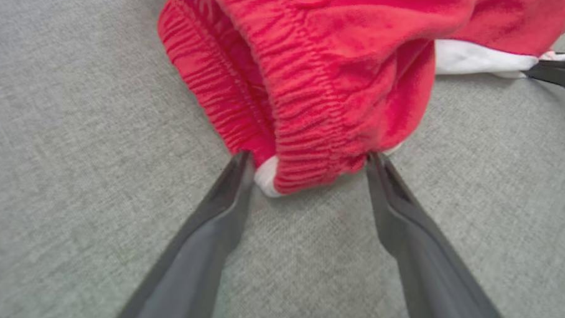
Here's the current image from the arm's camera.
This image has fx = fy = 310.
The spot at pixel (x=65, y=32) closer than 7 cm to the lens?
No

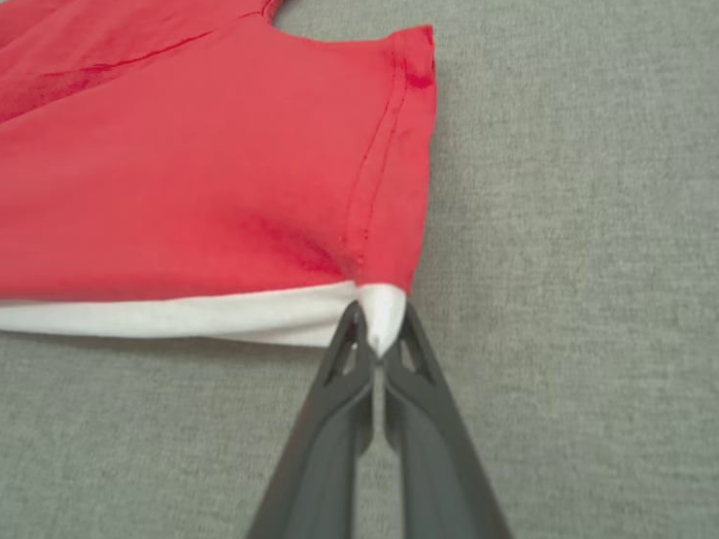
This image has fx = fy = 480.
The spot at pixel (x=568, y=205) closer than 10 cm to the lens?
No

